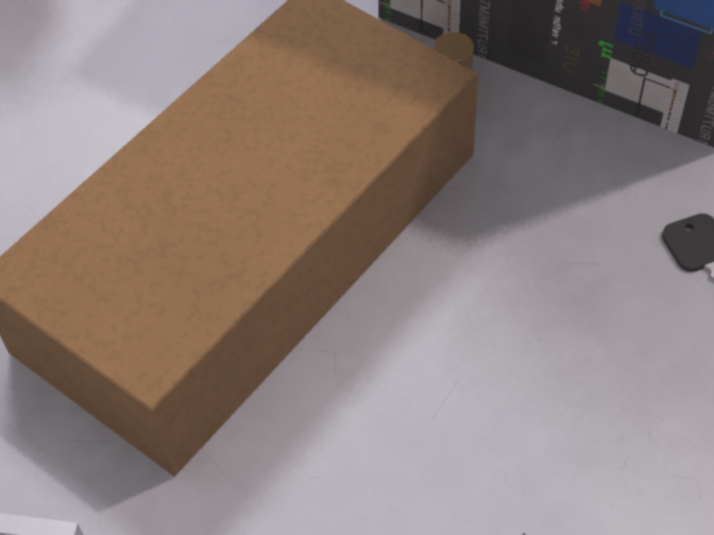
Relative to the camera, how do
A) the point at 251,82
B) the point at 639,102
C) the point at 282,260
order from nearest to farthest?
the point at 282,260, the point at 251,82, the point at 639,102

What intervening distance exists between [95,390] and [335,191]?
0.392 feet

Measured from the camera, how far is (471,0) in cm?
60.4

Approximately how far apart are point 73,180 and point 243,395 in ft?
0.46

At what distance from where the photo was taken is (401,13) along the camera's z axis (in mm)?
636

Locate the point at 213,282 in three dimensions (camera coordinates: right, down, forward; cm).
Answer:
(-5.4, 0.6, 49.6)

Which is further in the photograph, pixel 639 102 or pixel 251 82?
pixel 639 102

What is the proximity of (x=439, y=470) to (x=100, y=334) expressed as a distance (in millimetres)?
139

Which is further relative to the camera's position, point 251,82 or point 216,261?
point 251,82

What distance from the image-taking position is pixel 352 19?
0.57 metres

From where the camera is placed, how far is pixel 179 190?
521mm

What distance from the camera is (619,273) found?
1.833ft

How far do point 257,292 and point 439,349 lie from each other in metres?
0.09

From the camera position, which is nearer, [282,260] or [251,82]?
[282,260]

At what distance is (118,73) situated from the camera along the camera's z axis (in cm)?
63.3

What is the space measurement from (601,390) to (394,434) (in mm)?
86

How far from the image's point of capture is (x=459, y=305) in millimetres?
553

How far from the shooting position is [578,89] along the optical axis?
612 millimetres

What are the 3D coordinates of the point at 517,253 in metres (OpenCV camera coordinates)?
(0.070, -0.006, 0.566)

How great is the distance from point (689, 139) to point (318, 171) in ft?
0.60

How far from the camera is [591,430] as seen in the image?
517mm

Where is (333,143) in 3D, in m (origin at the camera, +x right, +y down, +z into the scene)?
(-0.010, -0.050, 0.532)

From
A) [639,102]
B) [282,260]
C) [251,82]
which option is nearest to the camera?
[282,260]
